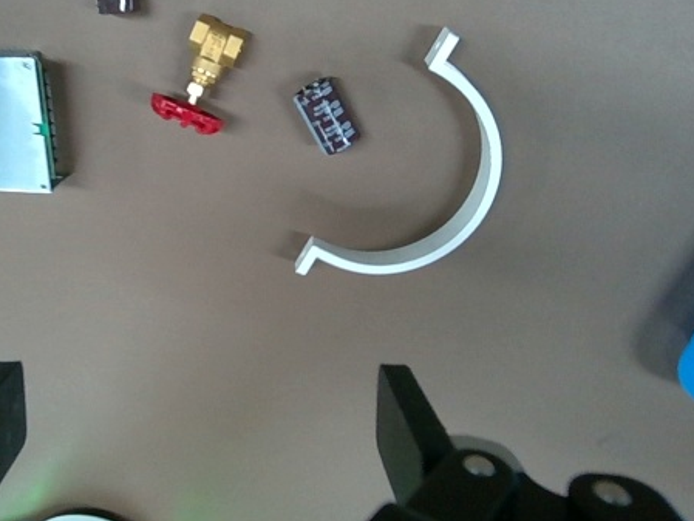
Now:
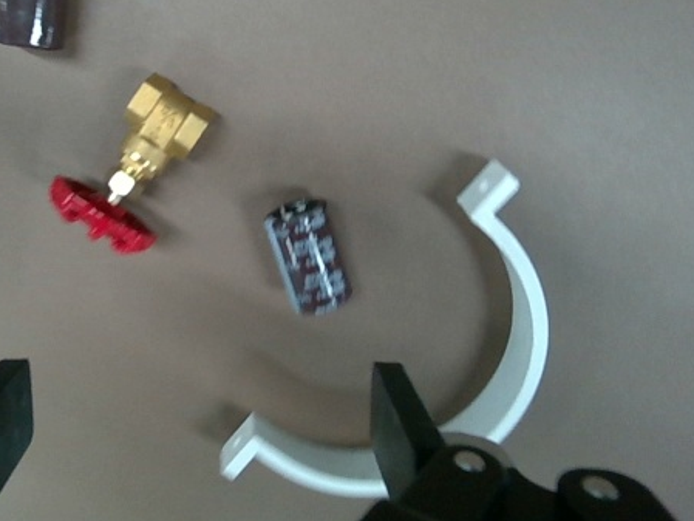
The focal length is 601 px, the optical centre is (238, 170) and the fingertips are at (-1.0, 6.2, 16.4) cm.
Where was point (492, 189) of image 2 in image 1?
[441, 45]
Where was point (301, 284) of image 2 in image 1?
[323, 134]
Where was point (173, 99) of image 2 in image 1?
[218, 28]
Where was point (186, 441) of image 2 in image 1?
[270, 261]
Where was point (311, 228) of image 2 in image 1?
[322, 95]
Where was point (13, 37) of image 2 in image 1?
[108, 9]
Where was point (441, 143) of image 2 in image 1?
[405, 22]
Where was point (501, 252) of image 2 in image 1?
[457, 88]
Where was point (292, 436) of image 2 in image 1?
[340, 247]
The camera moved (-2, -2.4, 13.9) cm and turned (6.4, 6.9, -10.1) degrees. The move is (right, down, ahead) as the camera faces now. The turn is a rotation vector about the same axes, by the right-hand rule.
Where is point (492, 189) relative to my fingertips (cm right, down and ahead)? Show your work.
Same point in image 1: (441, 45)
Lens distortion: small
Without the rotation = (441, 45) rotated by (-6.4, -6.9, 10.1) degrees = (373, 146)
Shift in x = 373 − 492 = -119 px
Pixels from centre = 373 − 238 = 135 px
Depth = (focal length × move right − pixels from centre × move ahead) ÷ shift = (601 × (-2) − 135 × 13.9) ÷ (-119) = (-1202 − 1876.5) ÷ (-119) = -3078.5 ÷ (-119) = 25.9 cm
Right of the camera = (x − centre x) × depth ÷ focal length = (492 − 238) × 25.9 ÷ 601 = 10.9 cm
Down from the camera = (y − centre y) × depth ÷ focal length = (189 − 170) × 25.9 ÷ 601 = 0.8 cm
From the fingertips = (right, down, depth) − fingertips = (10.9, 0.8, 25.9) − (-1.0, 6.2, 16.4) = (11.9, -5.4, 9.5) cm
Would closing now pinch that exact spot? no
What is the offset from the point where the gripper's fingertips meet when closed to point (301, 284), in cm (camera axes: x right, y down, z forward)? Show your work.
Same point in image 1: (323, 134)
Lens distortion: small
Without the rotation = (323, 134) rotated by (-6.4, -6.9, 10.1) degrees = (249, 210)
Shift in y = 210 − 284 = -74 px
Pixels from centre = 210 − 170 = 40 px
Depth = (focal length × move down − pixels from centre × move ahead) ÷ shift = (601 × (-2.4) − 40 × 13.9) ÷ (-74) = (-1442.4 − 556) ÷ (-74) = -1998.4 ÷ (-74) = 27.0 cm
Right of the camera = (x − centre x) × depth ÷ focal length = (301 − 238) × 27.0 ÷ 601 = 2.8 cm
Down from the camera = (y − centre y) × depth ÷ focal length = (284 − 170) × 27.0 ÷ 601 = 5.1 cm
From the fingertips = (right, down, depth) − fingertips = (2.8, 5.1, 27.0) − (-1.0, 6.2, 16.4) = (3.8, -1.1, 10.6) cm
Would closing now pinch that exact spot? no
